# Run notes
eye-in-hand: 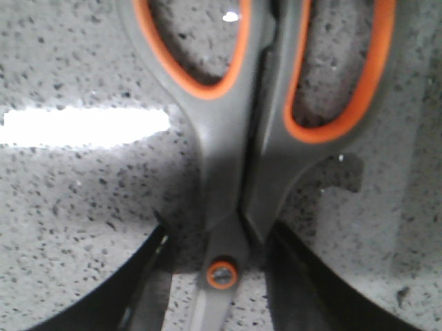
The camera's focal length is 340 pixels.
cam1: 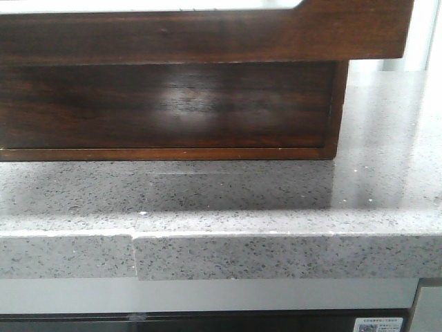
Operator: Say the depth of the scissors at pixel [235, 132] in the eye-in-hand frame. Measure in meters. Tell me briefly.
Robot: Maybe 0.101m.
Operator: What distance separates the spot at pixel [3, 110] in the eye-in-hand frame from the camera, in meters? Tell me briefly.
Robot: Approximately 0.108m.
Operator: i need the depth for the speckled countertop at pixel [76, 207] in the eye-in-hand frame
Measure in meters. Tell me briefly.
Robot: Roughly 0.119m from the viewpoint.
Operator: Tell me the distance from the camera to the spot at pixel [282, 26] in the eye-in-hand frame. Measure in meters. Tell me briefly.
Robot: Roughly 0.093m.
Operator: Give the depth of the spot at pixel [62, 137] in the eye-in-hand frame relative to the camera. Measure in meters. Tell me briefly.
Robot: The depth is 0.111m.
